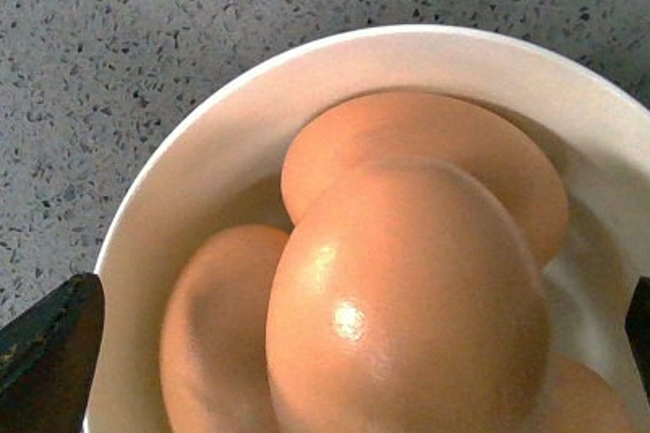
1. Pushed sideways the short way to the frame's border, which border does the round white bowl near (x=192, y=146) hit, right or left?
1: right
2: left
2
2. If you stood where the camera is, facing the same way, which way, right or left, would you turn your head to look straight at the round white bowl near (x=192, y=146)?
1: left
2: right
1
